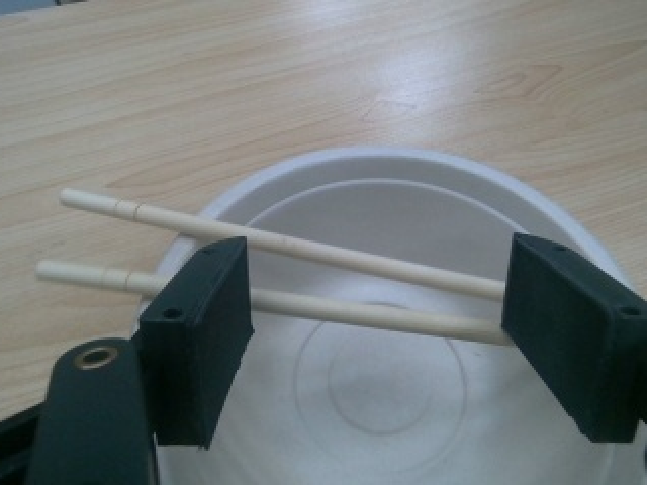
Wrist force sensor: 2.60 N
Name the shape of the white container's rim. Round
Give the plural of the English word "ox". Oxen
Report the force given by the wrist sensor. 2.60 N
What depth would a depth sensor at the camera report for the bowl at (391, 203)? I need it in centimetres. 15.1 cm.
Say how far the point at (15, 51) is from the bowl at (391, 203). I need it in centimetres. 26.0 cm.
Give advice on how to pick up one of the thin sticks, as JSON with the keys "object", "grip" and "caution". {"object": "thin stick", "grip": "pinch gently near the middle, with the jaws closing across its width", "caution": "avoid squeezing hard or bending it, and lift slowly so it does not roll"}
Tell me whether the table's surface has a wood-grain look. Yes, the table's surface has a wood-grain look.
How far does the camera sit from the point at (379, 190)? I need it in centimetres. 14.9 cm.
